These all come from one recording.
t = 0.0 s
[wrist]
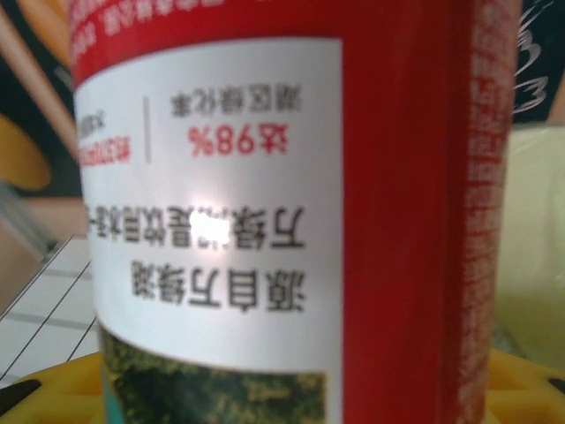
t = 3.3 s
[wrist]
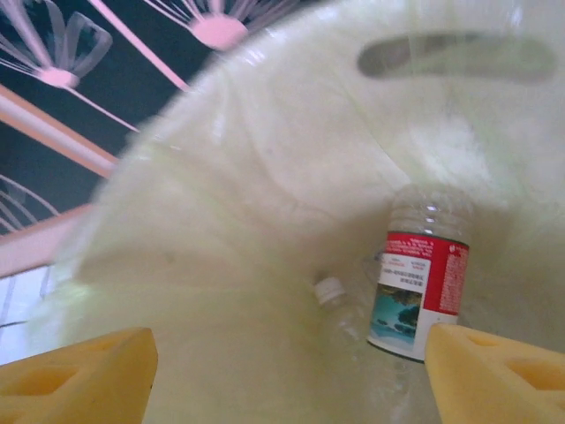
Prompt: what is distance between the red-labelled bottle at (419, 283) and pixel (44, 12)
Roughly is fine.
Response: 336 mm

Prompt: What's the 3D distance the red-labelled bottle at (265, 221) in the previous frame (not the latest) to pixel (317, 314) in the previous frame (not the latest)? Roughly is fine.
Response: 15 mm

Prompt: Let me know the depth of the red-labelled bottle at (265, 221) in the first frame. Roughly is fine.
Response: 49 mm

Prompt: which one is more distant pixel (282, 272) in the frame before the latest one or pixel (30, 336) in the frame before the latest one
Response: pixel (30, 336) in the frame before the latest one

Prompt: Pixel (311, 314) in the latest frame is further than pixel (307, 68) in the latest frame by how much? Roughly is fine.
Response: 179 mm

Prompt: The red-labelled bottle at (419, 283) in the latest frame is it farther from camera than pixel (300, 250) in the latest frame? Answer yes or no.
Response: no

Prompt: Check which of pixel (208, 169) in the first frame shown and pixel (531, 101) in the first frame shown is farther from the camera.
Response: pixel (531, 101) in the first frame shown

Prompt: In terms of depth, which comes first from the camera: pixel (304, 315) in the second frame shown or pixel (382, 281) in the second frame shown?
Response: pixel (382, 281) in the second frame shown

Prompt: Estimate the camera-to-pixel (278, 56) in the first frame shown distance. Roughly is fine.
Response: 47 mm

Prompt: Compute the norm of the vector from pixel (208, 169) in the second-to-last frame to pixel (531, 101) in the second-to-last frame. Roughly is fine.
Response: 463 mm

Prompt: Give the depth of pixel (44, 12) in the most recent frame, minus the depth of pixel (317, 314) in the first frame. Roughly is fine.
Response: 201 mm

